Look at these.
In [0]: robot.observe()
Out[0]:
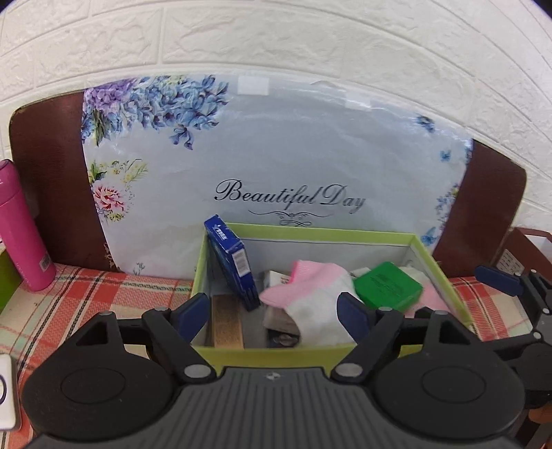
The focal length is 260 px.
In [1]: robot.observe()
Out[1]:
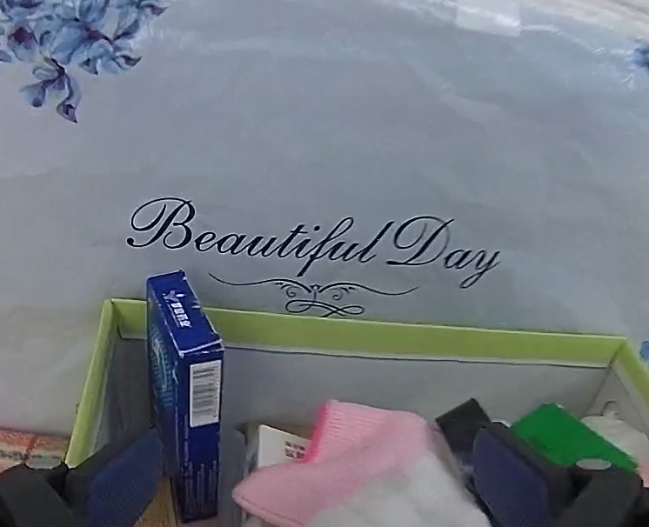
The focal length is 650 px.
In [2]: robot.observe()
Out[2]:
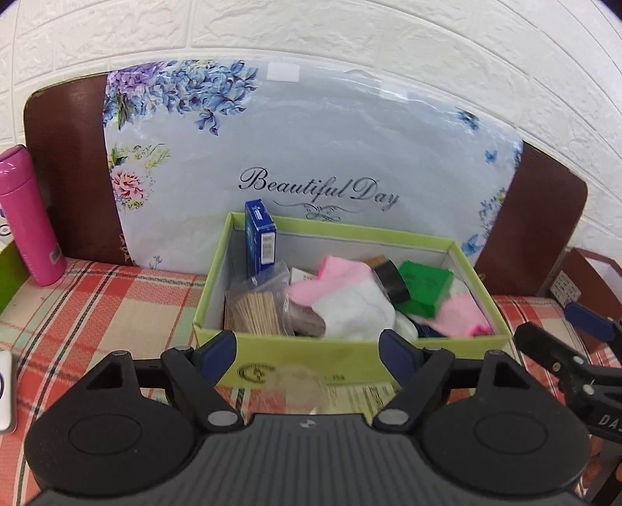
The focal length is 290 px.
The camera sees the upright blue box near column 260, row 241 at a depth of 26.4 cm.
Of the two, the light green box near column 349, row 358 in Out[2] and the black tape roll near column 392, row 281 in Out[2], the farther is the black tape roll.
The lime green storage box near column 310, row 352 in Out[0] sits 17.4 cm from the camera.
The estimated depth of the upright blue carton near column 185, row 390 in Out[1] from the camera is 24.8 cm.
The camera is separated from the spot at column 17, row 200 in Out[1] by 26.4 cm.
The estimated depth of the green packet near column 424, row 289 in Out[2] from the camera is 26.9 cm.
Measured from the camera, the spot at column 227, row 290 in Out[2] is 28.2 cm away.
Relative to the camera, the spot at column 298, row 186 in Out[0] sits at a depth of 27.7 cm.
